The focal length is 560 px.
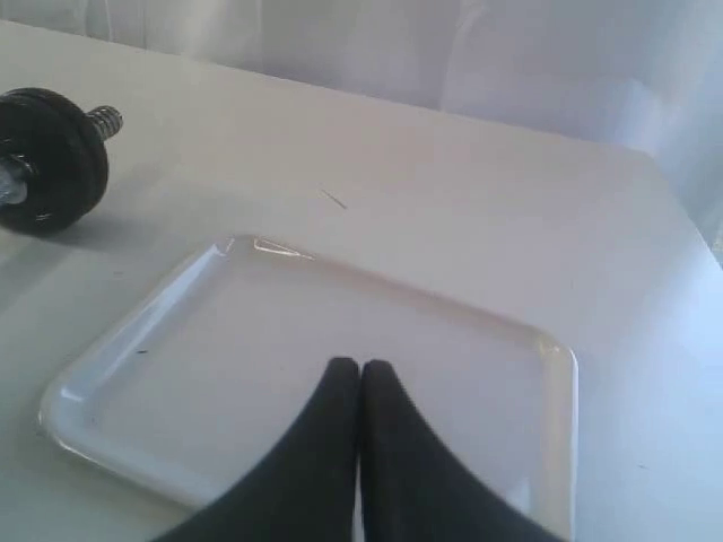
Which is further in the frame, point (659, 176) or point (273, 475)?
point (659, 176)

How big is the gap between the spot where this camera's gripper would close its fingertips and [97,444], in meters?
0.199

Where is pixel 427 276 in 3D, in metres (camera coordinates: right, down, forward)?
(0.049, 0.022, 0.406)

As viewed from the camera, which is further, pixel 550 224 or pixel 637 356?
pixel 550 224

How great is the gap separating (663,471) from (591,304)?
5.26 inches

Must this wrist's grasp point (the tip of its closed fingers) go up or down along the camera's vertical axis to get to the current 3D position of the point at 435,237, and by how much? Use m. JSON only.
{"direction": "up", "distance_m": 0.039}

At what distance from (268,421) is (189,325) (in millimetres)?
85

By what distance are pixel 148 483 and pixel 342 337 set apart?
0.437 ft

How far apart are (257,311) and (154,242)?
0.337ft

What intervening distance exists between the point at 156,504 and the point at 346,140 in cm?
41.2

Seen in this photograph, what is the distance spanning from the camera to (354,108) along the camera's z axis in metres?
0.658

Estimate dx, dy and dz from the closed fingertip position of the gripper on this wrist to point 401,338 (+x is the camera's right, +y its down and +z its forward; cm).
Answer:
(2.6, 2.6, 22.7)

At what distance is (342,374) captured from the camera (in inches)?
4.18

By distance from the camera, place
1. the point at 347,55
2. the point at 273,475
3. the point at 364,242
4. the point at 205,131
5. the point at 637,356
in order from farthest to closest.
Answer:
the point at 347,55
the point at 205,131
the point at 364,242
the point at 637,356
the point at 273,475

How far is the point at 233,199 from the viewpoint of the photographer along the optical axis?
1.509 ft

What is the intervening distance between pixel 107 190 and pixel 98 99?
0.631 feet

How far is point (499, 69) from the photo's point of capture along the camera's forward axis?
25.75 inches

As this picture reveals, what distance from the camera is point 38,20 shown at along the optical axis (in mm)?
762

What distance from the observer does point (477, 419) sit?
303mm

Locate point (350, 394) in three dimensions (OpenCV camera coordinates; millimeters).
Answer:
(-2, 26, 97)

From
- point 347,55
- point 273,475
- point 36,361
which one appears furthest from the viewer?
point 347,55

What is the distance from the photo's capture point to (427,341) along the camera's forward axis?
0.348 m

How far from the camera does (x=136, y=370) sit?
30.3 centimetres

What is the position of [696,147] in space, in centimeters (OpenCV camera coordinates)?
(39.1, -11.5, 65.6)

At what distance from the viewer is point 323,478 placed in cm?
7.2

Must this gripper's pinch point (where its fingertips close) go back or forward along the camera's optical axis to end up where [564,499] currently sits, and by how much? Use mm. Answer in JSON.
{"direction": "forward", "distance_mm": 150}

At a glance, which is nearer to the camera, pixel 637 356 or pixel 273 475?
pixel 273 475
